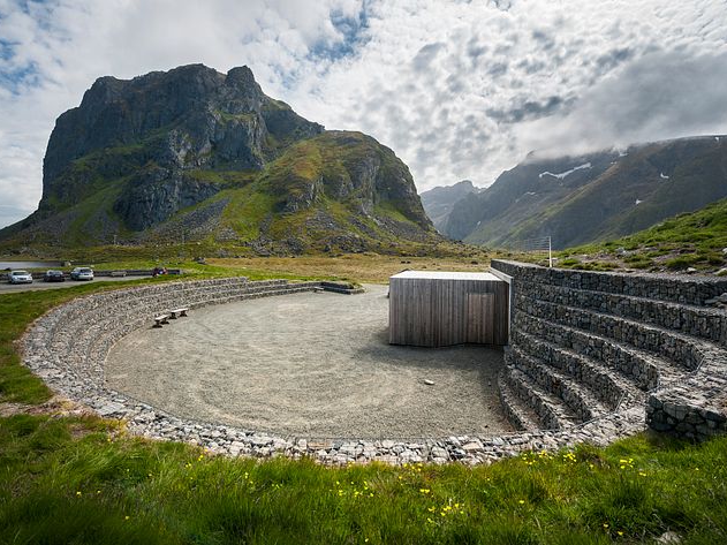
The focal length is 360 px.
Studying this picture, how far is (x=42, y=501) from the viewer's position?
3693 mm

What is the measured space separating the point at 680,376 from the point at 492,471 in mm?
6761

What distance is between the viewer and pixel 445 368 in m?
17.0

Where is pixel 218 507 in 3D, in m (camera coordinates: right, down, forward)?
(-1.73, 2.79, 4.15)

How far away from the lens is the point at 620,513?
14.1 ft

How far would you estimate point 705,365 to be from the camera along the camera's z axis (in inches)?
355

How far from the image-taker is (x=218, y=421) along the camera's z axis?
10968 mm

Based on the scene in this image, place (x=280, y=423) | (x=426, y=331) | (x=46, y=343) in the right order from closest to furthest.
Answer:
(x=280, y=423)
(x=46, y=343)
(x=426, y=331)

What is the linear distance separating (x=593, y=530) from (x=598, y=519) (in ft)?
0.63

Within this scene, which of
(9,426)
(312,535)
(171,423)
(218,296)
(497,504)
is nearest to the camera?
(312,535)

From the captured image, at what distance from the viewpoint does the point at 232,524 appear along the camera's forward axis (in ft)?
12.9

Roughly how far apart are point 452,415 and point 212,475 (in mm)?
8602

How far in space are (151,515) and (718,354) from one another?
508 inches

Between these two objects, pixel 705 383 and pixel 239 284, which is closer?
pixel 705 383

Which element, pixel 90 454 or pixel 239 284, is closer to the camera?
pixel 90 454

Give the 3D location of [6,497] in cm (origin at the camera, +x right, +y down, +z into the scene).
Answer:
(-444, 280, 424)

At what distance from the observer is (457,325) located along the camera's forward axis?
67.2 feet

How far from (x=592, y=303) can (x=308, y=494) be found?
49.4 ft

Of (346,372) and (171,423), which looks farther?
(346,372)

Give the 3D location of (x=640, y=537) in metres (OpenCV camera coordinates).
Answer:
(3.01, 2.90, 4.03)

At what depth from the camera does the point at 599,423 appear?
8.20 meters

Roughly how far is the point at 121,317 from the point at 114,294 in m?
2.96

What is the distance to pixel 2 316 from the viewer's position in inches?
612
